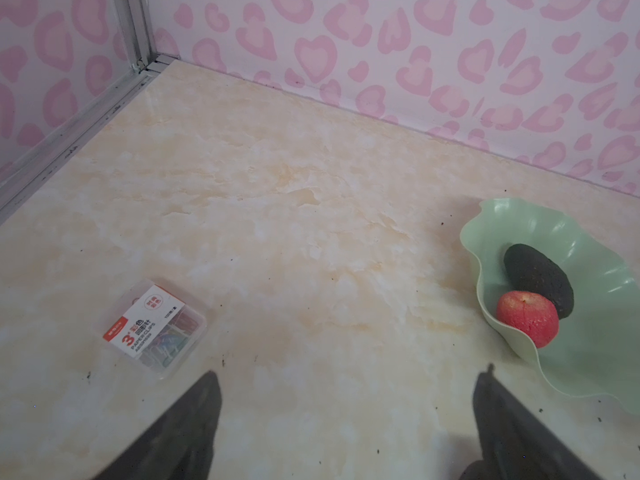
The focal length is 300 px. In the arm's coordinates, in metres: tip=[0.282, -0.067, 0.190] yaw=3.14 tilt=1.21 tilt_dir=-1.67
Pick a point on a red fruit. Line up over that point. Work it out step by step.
Red fruit: pixel (526, 310)
Where the gripper would land: (280, 460)
Offset right in the picture ≈ 0.222 m
Offset up in the picture ≈ 0.108 m
Picture right, in the arm's axes = (cos(yaw), sin(yaw)) = (cos(3.14), sin(3.14)) = (-1.000, 0.002)
Picture up, in the arm's axes = (-sin(yaw), cos(yaw)) = (-0.002, -1.000)
Move = offset right × picture right + offset up × picture up = 0.222 × (-1.000, 0.002) + 0.108 × (-0.002, -1.000) = (-0.222, -0.108) m
Goal = tip + move = (0.282, -0.067) + (-0.222, -0.108) = (0.060, -0.175) m
Distance to move = √((-0.222)² + (-0.108)²) = 0.247 m
Lined up already (within 0.02 m)? 0.247 ≥ 0.02, so no
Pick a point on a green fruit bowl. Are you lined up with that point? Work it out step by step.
Green fruit bowl: pixel (607, 353)
Where the gripper would land: (280, 460)
Offset right in the picture ≈ 0.336 m
Offset up in the picture ≈ 0.088 m
Picture right, in the arm's axes = (cos(yaw), sin(yaw)) = (cos(3.14), sin(3.14)) = (-1.000, 0.002)
Picture up, in the arm's axes = (-sin(yaw), cos(yaw)) = (-0.002, -1.000)
Move = offset right × picture right + offset up × picture up = 0.336 × (-1.000, 0.002) + 0.088 × (-0.002, -1.000) = (-0.336, -0.087) m
Goal = tip + move = (0.282, -0.067) + (-0.336, -0.087) = (-0.054, -0.154) m
Distance to move = √((-0.336)² + (-0.087)²) = 0.347 m
Lined up (within 0.02 m)? 0.347 ≥ 0.02, so no
